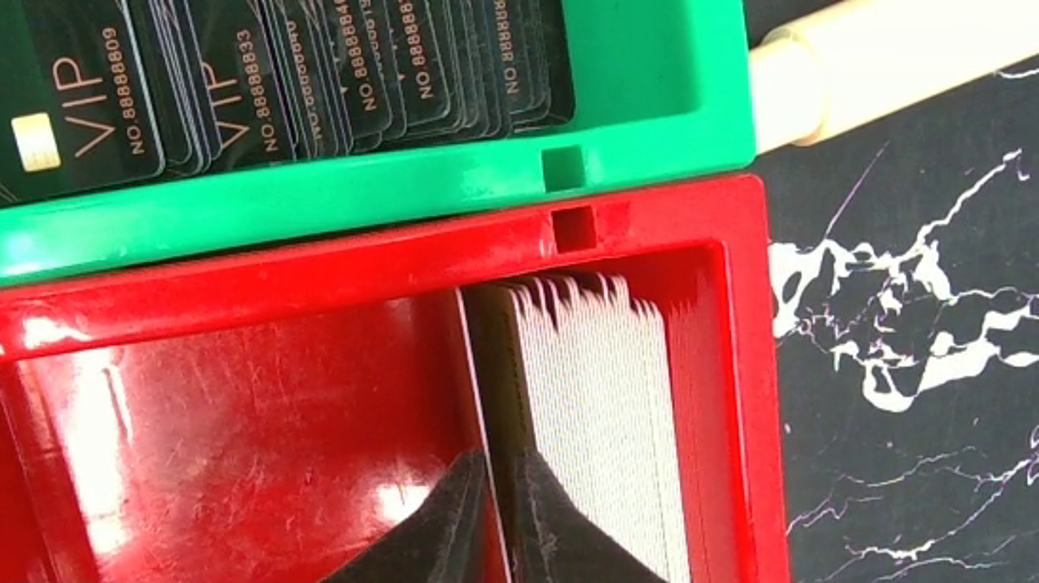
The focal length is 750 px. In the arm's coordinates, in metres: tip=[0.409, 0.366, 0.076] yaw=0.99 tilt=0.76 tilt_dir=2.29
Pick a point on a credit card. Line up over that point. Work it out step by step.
Credit card: pixel (46, 118)
Where the gripper would land: (454, 419)
Gap right in the image ≈ -0.089 m
Gap up in the image ≈ 0.070 m
Image right, in the arm's axes = (cos(yaw), sin(yaw)) = (cos(0.99), sin(0.99)) = (0.549, 0.836)
Image up, in the arm's axes = (-sin(yaw), cos(yaw)) = (-0.836, 0.549)
Move = gap right · image right + gap up · image up = -0.089 · (0.549, 0.836) + 0.070 · (-0.836, 0.549) = (-0.107, -0.036) m
Goal = tip + move = (0.409, 0.366) + (-0.107, -0.036) = (0.302, 0.330) m
Distance to move = √((-0.107)² + (-0.036)²) = 0.113 m
Lined up before the move (within 0.02 m)? 0.113 ≥ 0.02, so no
